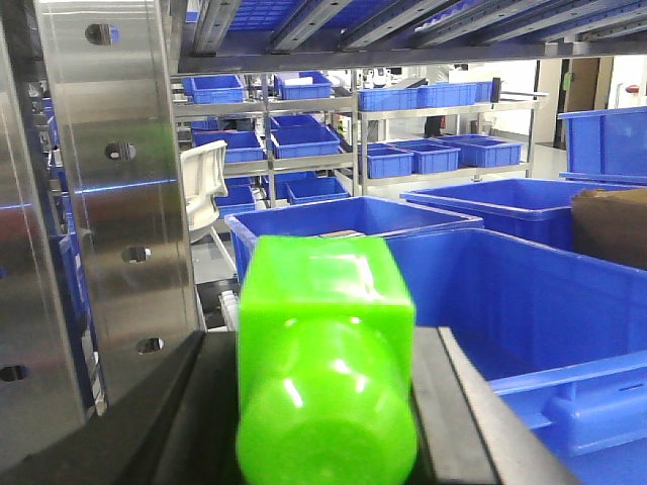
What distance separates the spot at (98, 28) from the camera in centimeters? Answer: 22.5 cm
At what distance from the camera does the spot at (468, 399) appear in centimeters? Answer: 8.6 cm
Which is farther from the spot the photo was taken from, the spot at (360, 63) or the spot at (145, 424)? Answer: The spot at (360, 63)
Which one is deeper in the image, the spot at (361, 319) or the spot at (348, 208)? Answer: The spot at (348, 208)
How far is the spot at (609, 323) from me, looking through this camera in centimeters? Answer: 49.9 cm
